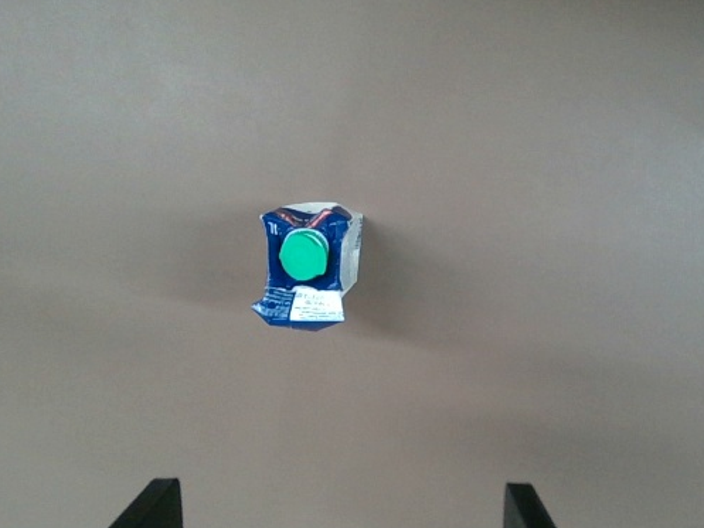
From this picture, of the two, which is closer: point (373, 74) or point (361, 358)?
point (373, 74)

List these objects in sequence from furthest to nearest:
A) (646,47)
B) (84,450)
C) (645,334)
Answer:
(84,450), (645,334), (646,47)

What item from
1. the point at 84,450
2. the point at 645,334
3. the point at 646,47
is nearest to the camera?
the point at 646,47

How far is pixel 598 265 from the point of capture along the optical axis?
1.808 ft

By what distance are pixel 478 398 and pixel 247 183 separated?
0.33m

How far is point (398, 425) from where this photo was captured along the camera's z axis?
58.5 cm

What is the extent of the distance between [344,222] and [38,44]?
1.249 ft

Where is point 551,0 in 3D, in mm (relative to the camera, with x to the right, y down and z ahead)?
(190, -250, 522)

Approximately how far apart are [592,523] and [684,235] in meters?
0.33

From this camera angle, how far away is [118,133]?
0.56m

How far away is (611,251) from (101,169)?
1.713 ft

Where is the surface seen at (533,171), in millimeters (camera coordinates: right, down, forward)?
(181, -92, 543)

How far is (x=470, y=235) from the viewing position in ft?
1.82

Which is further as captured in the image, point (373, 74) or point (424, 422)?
point (424, 422)

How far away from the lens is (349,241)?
456 mm

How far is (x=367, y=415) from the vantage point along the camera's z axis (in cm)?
58.5

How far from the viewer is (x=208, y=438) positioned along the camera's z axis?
1.962 feet

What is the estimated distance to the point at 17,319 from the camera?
0.59 meters

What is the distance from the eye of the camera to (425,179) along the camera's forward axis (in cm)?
55.0

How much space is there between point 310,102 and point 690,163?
0.38m

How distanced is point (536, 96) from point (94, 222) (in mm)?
459

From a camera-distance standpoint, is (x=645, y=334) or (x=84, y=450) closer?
(x=645, y=334)

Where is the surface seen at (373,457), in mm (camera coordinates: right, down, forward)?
(23, 214, 591)
